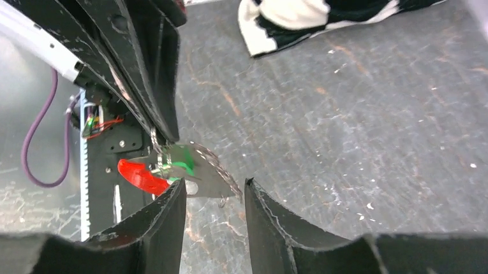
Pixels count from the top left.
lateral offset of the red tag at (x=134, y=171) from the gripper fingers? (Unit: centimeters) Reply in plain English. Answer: Measured left/right from the fingertips, the red tag at (x=134, y=171) sits 6.6 cm to the left.
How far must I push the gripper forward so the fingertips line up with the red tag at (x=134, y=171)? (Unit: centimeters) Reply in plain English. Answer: Ignoring sideways offset, the red tag at (x=134, y=171) is ahead of the fingertips along the gripper's pointing direction by 4.8 cm.
